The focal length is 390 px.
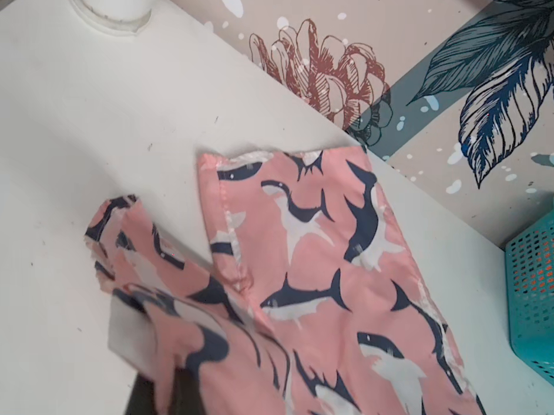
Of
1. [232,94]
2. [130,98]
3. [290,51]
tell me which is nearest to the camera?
[130,98]

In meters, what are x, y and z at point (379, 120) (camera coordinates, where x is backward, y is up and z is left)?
(-0.695, 0.137, -0.157)

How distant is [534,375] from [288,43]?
1.845ft

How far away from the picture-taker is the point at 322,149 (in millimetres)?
628

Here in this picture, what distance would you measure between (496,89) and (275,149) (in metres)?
0.33

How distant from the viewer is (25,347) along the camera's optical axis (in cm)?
29.5

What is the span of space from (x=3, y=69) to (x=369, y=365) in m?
0.49

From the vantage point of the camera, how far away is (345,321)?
18.75 inches

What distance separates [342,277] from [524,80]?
380 mm

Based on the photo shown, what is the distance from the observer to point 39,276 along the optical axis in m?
0.32

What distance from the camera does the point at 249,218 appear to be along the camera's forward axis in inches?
18.51

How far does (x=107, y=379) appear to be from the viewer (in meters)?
0.33

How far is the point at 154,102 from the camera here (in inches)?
18.49

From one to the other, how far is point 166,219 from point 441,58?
45.6cm

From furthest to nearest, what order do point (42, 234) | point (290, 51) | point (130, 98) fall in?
1. point (290, 51)
2. point (130, 98)
3. point (42, 234)

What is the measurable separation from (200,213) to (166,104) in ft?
0.47

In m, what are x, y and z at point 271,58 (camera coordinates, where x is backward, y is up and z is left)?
(-0.646, 0.229, 0.011)

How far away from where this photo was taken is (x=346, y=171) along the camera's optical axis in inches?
24.13

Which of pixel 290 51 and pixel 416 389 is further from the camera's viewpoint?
pixel 290 51

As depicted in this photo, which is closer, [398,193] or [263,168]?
[263,168]

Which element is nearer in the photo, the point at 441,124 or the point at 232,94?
the point at 232,94

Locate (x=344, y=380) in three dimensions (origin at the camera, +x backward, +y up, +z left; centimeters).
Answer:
(-42.4, -15.2, -5.7)

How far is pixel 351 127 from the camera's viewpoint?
0.71 meters
